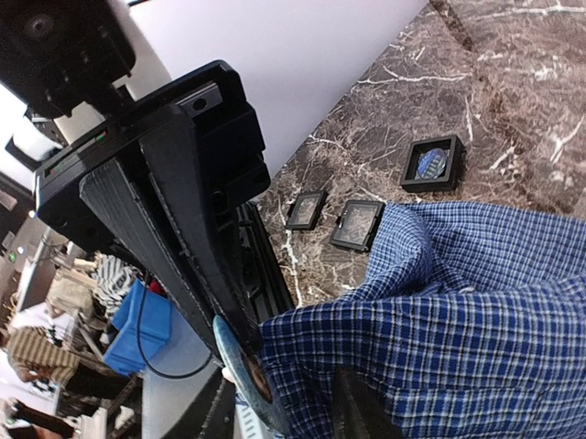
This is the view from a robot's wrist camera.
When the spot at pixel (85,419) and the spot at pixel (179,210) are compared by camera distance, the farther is the spot at pixel (85,419).
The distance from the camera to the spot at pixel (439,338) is 9.6 centimeters.
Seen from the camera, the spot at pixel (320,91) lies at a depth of 66.0 centimeters.
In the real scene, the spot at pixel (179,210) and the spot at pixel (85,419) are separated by 104.2 centimeters, point to point.
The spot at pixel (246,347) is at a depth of 8.7 centimeters.
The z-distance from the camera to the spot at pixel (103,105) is 9.2 centimeters.
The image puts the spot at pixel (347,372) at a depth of 8.5 centimeters.
